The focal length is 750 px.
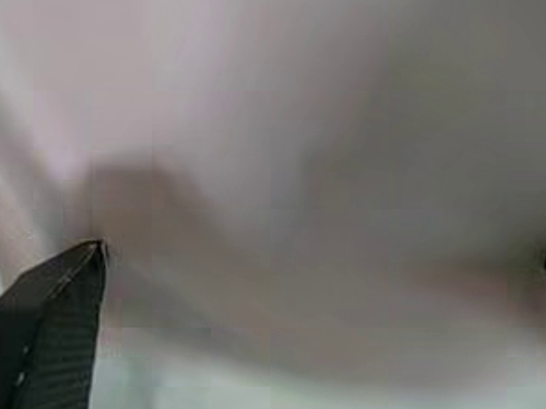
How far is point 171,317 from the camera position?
118 mm

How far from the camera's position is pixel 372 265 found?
104 mm

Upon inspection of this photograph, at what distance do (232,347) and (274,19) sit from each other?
6.0 centimetres

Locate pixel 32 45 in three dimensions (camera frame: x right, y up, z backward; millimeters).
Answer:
(-30, 20, -93)

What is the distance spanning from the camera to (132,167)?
0.10 metres

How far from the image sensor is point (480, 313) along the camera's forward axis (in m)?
0.11

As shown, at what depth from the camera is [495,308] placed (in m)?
0.11

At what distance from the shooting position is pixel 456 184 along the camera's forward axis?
95mm

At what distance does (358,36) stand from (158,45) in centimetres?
2.4

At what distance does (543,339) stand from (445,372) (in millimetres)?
16

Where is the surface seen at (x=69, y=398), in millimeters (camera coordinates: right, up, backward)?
(-24, -23, -90)

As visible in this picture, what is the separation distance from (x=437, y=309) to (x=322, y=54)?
45 millimetres

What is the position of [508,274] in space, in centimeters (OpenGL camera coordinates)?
(3.3, -1.0, -10.5)

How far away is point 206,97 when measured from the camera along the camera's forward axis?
90 millimetres

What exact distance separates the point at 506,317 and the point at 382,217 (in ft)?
0.09

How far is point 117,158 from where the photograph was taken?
0.10 meters

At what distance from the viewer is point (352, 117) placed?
0.289 feet

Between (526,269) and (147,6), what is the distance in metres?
0.06
